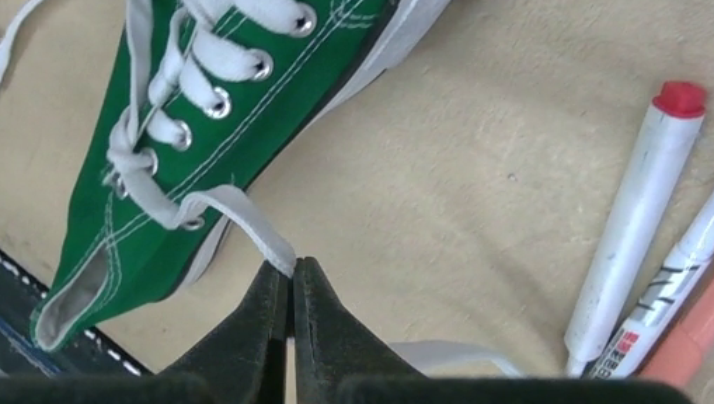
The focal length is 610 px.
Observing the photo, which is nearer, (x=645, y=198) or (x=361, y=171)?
(x=645, y=198)

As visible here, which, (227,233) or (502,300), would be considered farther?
(227,233)

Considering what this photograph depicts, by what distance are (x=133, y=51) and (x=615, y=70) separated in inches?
5.62

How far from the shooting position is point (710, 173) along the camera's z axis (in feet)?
0.58

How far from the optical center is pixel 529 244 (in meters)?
0.21

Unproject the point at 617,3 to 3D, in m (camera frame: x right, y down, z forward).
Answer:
(0.069, -0.053, 0.169)

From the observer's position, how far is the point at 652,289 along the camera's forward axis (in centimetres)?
18.9

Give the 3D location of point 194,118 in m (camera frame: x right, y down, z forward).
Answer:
(-0.048, -0.025, 0.176)

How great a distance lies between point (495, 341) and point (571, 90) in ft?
0.32

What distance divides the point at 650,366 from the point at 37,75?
0.29 metres

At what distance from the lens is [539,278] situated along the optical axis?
0.698ft

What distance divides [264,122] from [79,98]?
0.490 ft

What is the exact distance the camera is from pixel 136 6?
0.19m

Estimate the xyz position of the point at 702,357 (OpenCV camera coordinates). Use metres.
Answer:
(0.103, 0.047, 0.192)

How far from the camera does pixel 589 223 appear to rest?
0.647ft

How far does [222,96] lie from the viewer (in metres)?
0.17

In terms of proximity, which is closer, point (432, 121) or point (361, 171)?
point (432, 121)

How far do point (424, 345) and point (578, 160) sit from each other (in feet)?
0.31

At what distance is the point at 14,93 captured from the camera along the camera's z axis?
299 millimetres

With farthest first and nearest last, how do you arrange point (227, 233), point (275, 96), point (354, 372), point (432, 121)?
point (227, 233) > point (432, 121) > point (275, 96) > point (354, 372)

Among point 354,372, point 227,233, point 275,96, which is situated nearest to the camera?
point 354,372

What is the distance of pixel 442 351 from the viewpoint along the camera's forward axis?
0.782 ft

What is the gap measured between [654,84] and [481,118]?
4.9cm
